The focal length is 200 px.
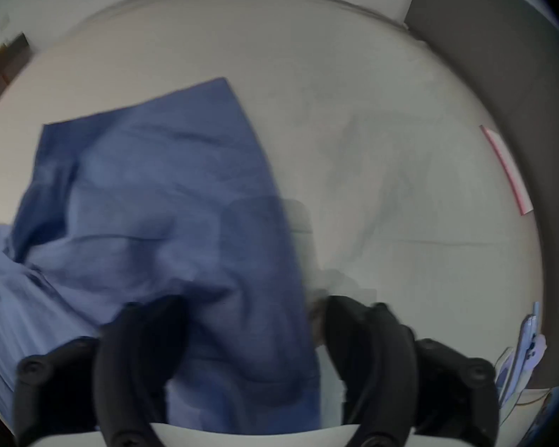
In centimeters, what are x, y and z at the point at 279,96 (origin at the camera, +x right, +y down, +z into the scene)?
(0.3, -10.1, 13.9)

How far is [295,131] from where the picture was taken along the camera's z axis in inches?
5.11

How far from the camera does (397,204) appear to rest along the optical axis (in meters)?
0.127

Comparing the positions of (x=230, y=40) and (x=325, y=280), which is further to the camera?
(x=230, y=40)

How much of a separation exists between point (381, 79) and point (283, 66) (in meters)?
0.127

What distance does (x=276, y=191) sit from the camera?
11.4 cm

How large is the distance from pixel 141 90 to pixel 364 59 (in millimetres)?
272

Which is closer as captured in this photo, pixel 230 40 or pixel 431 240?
pixel 431 240

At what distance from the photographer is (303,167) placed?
4.79 inches

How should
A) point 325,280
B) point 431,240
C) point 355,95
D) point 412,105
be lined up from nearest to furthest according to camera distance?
point 325,280 → point 431,240 → point 355,95 → point 412,105

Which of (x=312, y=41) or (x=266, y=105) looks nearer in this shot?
(x=266, y=105)

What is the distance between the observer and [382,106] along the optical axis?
0.161 m

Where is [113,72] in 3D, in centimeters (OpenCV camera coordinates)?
(-18.2, -16.9, 12.5)

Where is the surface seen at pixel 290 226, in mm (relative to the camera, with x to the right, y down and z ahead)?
(6, 2, 110)

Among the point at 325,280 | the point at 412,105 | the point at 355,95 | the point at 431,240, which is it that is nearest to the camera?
the point at 325,280

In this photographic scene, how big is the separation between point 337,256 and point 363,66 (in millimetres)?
237

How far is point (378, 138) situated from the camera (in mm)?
144

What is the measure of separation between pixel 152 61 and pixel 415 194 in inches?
11.19

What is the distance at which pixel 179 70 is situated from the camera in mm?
135

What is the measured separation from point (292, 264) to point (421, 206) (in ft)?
0.369

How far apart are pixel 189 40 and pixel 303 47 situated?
14.0cm

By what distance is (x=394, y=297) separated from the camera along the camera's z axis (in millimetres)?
108

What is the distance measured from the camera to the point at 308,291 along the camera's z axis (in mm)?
104
